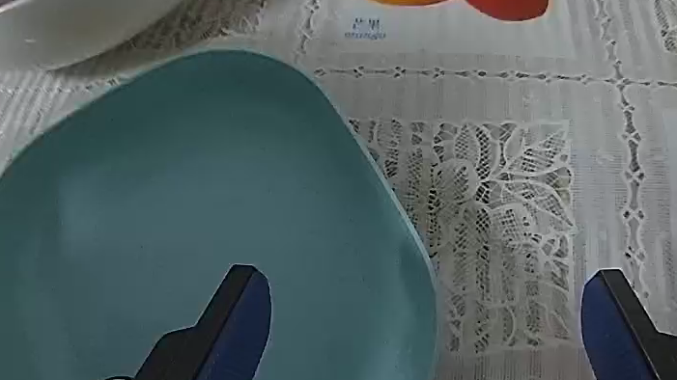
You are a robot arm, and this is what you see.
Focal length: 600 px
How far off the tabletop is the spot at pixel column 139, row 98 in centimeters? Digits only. 3.3
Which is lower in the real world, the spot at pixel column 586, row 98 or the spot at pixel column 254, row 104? spot at pixel column 586, row 98
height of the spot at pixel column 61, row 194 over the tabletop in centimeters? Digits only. 1.9
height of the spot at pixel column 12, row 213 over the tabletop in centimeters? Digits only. 2.8
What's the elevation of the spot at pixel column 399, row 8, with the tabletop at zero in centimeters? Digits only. 0.0
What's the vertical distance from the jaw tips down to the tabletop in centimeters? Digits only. 5.0
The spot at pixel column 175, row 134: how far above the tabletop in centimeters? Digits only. 2.0
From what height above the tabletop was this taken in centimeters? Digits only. 17.8
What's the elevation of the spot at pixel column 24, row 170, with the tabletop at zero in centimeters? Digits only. 3.4
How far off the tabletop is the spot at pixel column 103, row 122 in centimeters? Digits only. 3.2
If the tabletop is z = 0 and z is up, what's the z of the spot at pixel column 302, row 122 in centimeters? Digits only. 2.7
